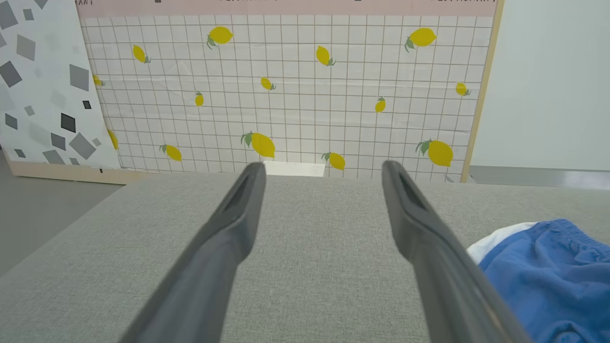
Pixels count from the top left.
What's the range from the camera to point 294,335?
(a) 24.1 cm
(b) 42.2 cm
a
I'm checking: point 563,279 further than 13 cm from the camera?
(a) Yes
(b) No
a
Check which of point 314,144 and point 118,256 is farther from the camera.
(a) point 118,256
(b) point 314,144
b
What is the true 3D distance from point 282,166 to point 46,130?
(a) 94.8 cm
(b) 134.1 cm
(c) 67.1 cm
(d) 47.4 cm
a
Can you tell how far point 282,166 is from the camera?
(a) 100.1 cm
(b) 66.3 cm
a
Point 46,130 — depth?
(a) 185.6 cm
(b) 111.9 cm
b
